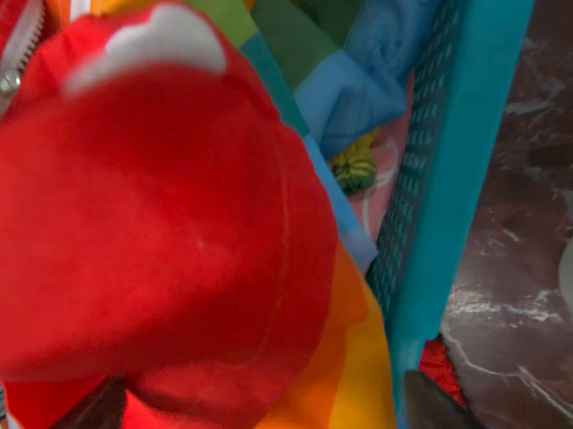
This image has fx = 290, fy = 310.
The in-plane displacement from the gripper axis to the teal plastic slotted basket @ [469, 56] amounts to 7 cm to the right and 9 cm up.
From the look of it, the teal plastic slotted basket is 10 cm from the camera.
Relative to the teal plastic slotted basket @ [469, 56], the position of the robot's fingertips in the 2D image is lower.
